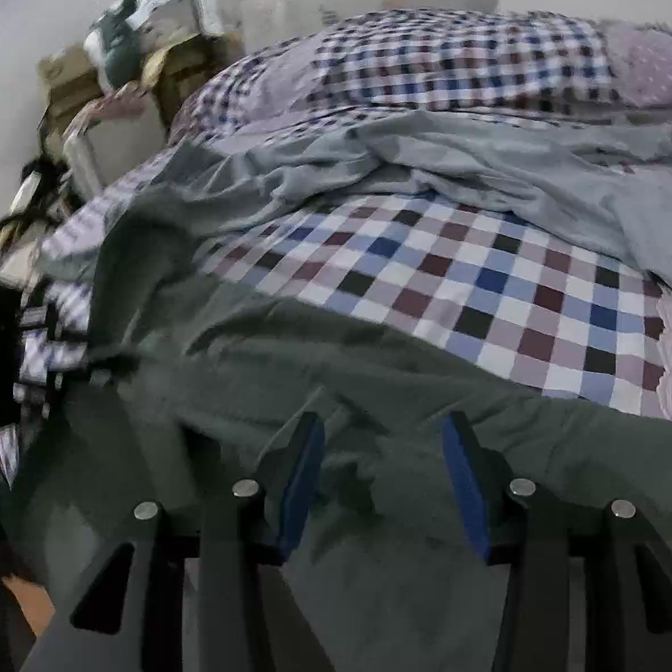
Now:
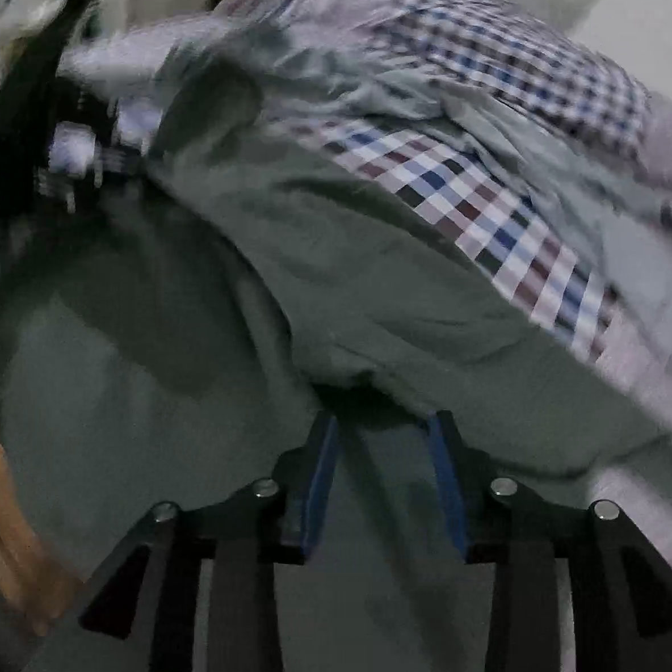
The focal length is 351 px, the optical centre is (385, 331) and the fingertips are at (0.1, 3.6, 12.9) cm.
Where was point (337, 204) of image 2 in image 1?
[254, 341]
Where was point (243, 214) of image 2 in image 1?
[170, 389]
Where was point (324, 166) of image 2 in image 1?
[241, 298]
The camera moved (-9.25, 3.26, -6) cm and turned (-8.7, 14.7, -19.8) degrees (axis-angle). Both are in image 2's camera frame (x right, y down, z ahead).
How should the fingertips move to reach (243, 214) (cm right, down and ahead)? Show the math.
Same point in image 1: (170, 389)
Lens distortion: too large to triangulate
Estimated depth ≈ 21.1 cm
Right of the camera ≈ -9.5 cm
Down from the camera ≈ -7.8 cm
From the fingertips = (right, down, depth) - fingertips = (-9.5, -7.8, 21.1) - (0.1, 3.6, 12.9) = (-9.6, -11.4, 8.2) cm
Between the fingers? no
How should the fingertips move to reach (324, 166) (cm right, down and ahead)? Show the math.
Same point in image 1: (241, 298)
Lens distortion: large, but it has little effect on this depth
With the camera's turn undone = (241, 298) rotated by (8.7, -14.7, 19.8) degrees = (149, 160)
Parallax in x = 149 - 324 = -175 px
Pixels from centre = 149 - 385 = -236 px
Depth = (focal length × move right - pixels from centre × move ahead) / parallax = (351 × (-9.25) - (-236) × (-6)) / (-175) = (-3246.75 - 1416) / (-175) = -4662.75 / (-175) = 26.6 cm
Right of the camera ≈ -5.1 cm
Down from the camera ≈ -13.7 cm
From the fingertips = (right, down, depth) - fingertips = (-5.1, -13.7, 26.6) - (0.1, 3.6, 12.9) = (-5.2, -17.3, 13.7) cm
Between the fingers? no
